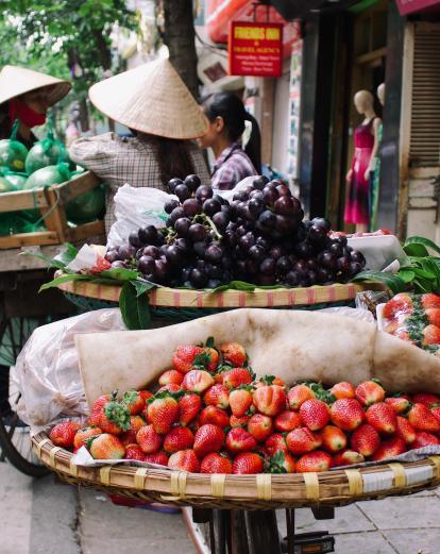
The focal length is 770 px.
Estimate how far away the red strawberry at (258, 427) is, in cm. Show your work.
Edge pixels: (259, 413), (259, 441)
Actual size ≈ 6.3 cm
Size in the image = 441 − 413 = 28 px
Distance from the camera = focal length × actual size ÷ size in the image = 770 × 6.3 ÷ 28 = 173.2 cm
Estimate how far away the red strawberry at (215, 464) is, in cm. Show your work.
Edge pixels: (200, 464), (231, 464)
Actual size ≈ 6.8 cm
Size in the image = 231 − 200 = 31 px
Distance from the camera = focal length × actual size ÷ size in the image = 770 × 6.8 ÷ 31 = 168.9 cm
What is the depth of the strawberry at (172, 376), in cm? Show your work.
Edge pixels: (158, 378), (183, 376)
Actual size ≈ 6.1 cm
Size in the image = √((183 − 158)² + (378 − 376)²) = 25 px
Distance from the camera = focal length × actual size ÷ size in the image = 770 × 6.1 ÷ 25 = 187.9 cm
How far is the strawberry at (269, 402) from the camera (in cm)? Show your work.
Edge pixels: (253, 401), (286, 401)
Actual size ≈ 7.5 cm
Size in the image = 286 − 253 = 33 px
Distance from the camera = focal length × actual size ÷ size in the image = 770 × 7.5 ÷ 33 = 175.0 cm
